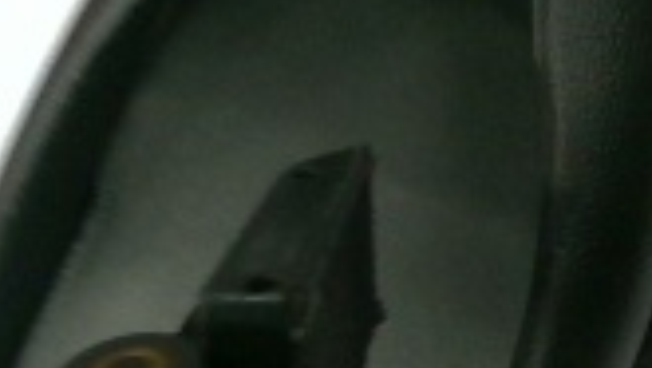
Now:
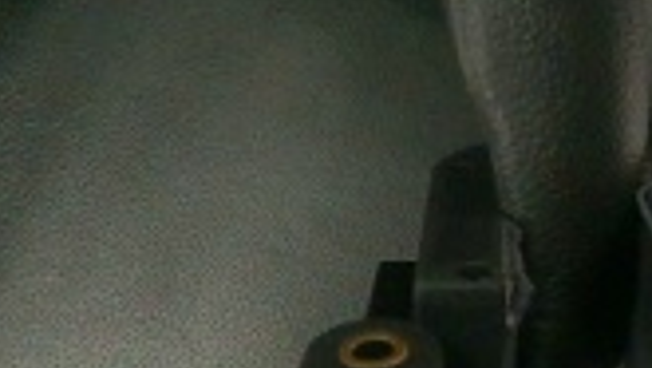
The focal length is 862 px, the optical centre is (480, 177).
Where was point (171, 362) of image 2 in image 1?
out of view
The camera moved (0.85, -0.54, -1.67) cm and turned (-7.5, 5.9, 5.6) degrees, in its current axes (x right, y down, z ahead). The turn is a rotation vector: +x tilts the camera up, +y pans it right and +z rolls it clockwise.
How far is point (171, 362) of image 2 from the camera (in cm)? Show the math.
In image 1: out of view, so can't triangulate
Depth ≈ 16.1 cm
